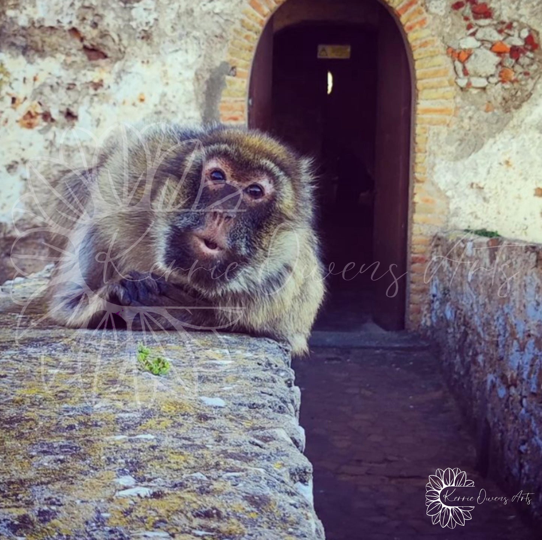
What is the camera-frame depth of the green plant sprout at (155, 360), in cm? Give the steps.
Opposite edges: (137, 354), (168, 372)
Physical span across the line of sight ≈ 9.8 cm
Span in pixels = √((168 − 137)² + (372 − 354)²) = 36 px
Focal length ≈ 760 px
Depth = focal length × physical span ÷ span in pixels = 760 × 9.8 ÷ 36 = 206.9 cm
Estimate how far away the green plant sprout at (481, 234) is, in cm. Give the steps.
Opposite edges: (465, 229), (500, 236)
Physical span across the line of sight ≈ 26.8 cm
Span in pixels = √((500 − 465)² + (236 − 229)²) = 36 px
Depth = focal length × physical span ÷ span in pixels = 760 × 26.8 ÷ 36 = 565.8 cm
